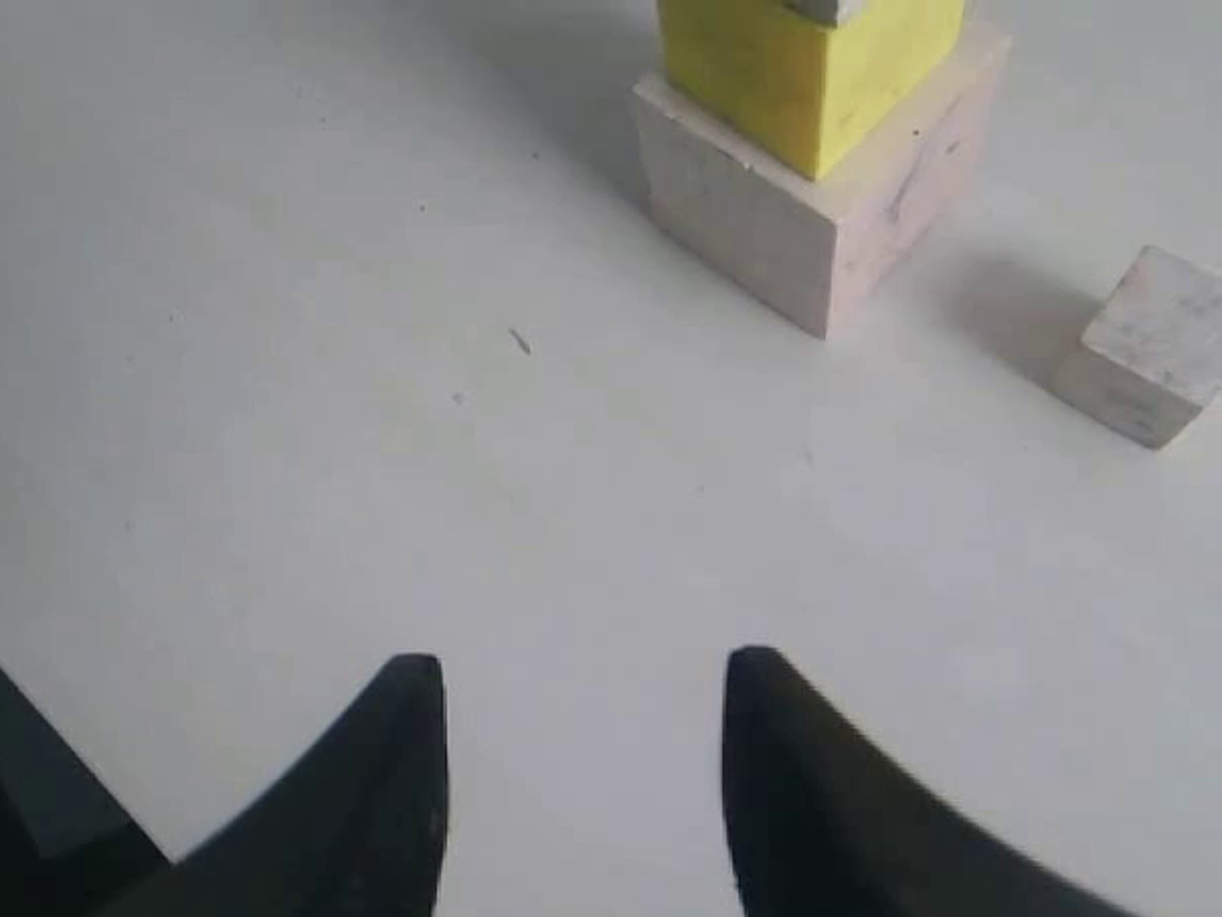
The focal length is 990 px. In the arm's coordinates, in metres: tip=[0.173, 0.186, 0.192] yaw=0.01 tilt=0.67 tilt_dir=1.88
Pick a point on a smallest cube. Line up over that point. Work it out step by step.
Smallest cube: pixel (1144, 369)
Where the gripper would land: (707, 732)
Gap right in the image ≈ 0.129 m
Gap up in the image ≈ 0.103 m
Image right, in the arm's axes = (cos(yaw), sin(yaw)) = (cos(0.01), sin(0.01)) = (1.000, 0.010)
Image up, in the arm's axes = (-sin(yaw), cos(yaw)) = (-0.010, 1.000)
Move = gap right × image right + gap up × image up = 0.129 × (1.000, 0.010) + 0.103 × (-0.010, 1.000) = (0.128, 0.104) m
Goal = tip + move = (0.173, 0.186) + (0.128, 0.104) = (0.301, 0.290) m
Distance to move = √(0.128² + 0.104²) = 0.165 m
Lined up to begin with (within 0.02 m)? 0.165 ≥ 0.02, so no
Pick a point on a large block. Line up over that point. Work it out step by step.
Large block: pixel (806, 243)
Where the gripper would land: (707, 732)
Gap right in the image ≈ 0.036 m
Gap up in the image ≈ 0.144 m
Image right, in the arm's axes = (cos(yaw), sin(yaw)) = (cos(0.01), sin(0.01)) = (1.000, 0.010)
Image up, in the arm's axes = (-sin(yaw), cos(yaw)) = (-0.010, 1.000)
Move = gap right × image right + gap up × image up = 0.036 × (1.000, 0.010) + 0.144 × (-0.010, 1.000) = (0.035, 0.144) m
Goal = tip + move = (0.173, 0.186) + (0.035, 0.144) = (0.208, 0.330) m
Distance to move = √(0.035² + 0.144²) = 0.148 m
Lined up to begin with (within 0.02 m)? 0.148 ≥ 0.02, so no
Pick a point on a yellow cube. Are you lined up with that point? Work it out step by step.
Yellow cube: pixel (802, 86)
Where the gripper would land: (707, 732)
Gap right in the image ≈ 0.035 m
Gap up in the image ≈ 0.160 m
Image right, in the arm's axes = (cos(yaw), sin(yaw)) = (cos(0.01), sin(0.01)) = (1.000, 0.010)
Image up, in the arm's axes = (-sin(yaw), cos(yaw)) = (-0.010, 1.000)
Move = gap right × image right + gap up × image up = 0.035 × (1.000, 0.010) + 0.160 × (-0.010, 1.000) = (0.033, 0.160) m
Goal = tip + move = (0.173, 0.186) + (0.033, 0.160) = (0.206, 0.346) m
Distance to move = √(0.033² + 0.160²) = 0.163 m
Lined up (within 0.02 m)? 0.163 ≥ 0.02, so no
